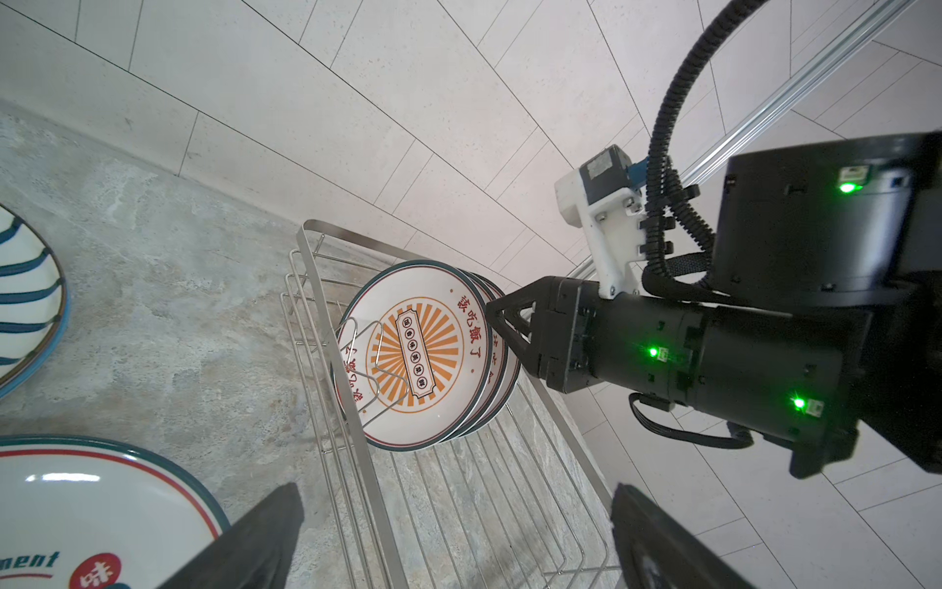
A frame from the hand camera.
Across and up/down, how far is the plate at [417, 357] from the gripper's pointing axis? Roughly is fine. It's 4 centimeters left and 10 centimeters down in the gripper's frame.
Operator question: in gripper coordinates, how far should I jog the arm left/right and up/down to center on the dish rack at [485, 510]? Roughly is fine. It's 4 centimeters right and 30 centimeters down.
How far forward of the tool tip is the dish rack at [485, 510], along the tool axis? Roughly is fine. Estimated 20 centimeters.
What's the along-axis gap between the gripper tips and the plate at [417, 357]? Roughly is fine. 22 centimeters ahead.
